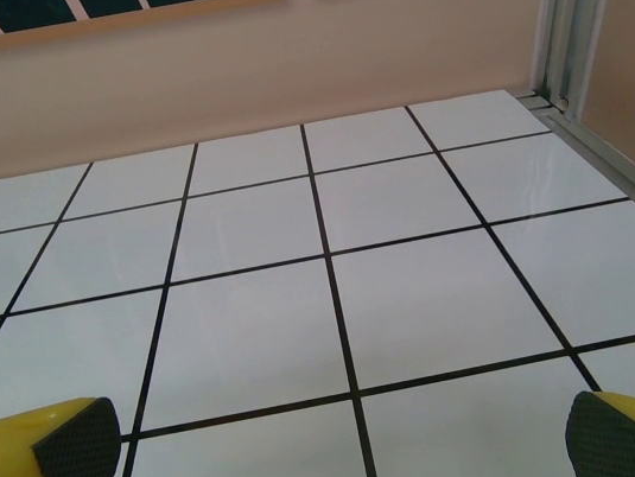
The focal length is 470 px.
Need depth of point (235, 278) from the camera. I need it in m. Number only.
0.284
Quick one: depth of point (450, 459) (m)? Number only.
0.178
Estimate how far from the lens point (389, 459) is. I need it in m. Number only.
0.182
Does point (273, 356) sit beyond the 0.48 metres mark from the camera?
no
